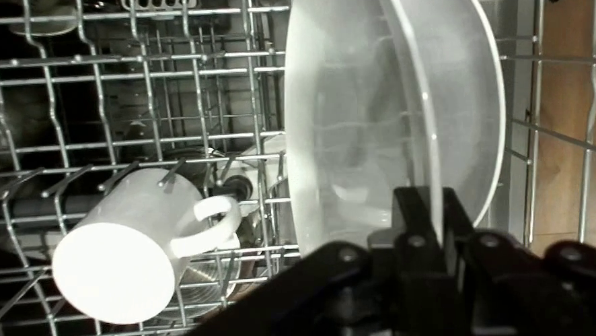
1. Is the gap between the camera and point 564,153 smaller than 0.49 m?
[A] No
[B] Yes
[A]
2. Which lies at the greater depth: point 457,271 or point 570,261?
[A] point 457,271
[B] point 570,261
[A]
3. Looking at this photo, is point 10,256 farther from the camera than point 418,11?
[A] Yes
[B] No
[A]
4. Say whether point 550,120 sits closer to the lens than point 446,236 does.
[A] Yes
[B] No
[B]
